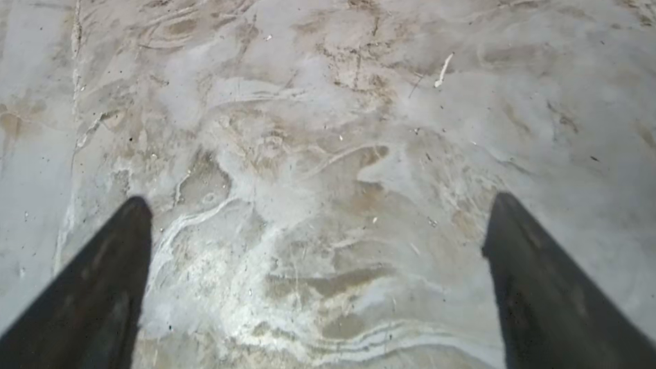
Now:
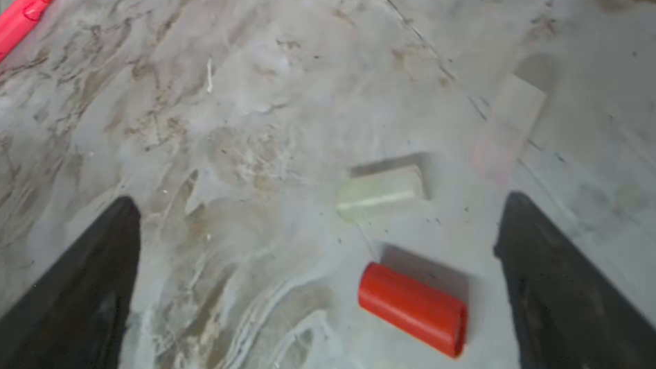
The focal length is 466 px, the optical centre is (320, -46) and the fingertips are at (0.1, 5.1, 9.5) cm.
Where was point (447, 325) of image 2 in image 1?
out of view
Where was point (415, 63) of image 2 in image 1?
out of view
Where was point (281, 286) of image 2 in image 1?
[442, 334]
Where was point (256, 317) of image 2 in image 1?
[399, 336]
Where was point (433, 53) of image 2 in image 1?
out of view
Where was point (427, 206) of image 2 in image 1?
out of view
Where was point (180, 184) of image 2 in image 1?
[361, 146]
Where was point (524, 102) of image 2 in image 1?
out of view
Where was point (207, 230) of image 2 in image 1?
[375, 212]
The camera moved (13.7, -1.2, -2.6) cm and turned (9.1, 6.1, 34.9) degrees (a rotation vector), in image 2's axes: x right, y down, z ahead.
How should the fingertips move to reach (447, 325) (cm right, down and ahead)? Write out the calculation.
Match in image 1: out of view, so can't triangulate
Depth ≈ 16.1 cm
Right of the camera ≈ 4.4 cm
Down from the camera ≈ 12.0 cm
Offset = (right, down, depth) - fingertips = (4.4, 12.0, 16.1) - (0.1, 5.1, 9.5) = (4.3, 6.9, 6.6) cm
Between the fingers? no
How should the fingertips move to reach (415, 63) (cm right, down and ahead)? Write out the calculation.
Match in image 1: out of view, so can't triangulate
Depth ≈ 20.7 cm
Right of the camera ≈ 4.3 cm
Down from the camera ≈ 4.5 cm
Offset = (right, down, depth) - fingertips = (4.3, 4.5, 20.7) - (0.1, 5.1, 9.5) = (4.2, -0.6, 11.2) cm
Between the fingers? no
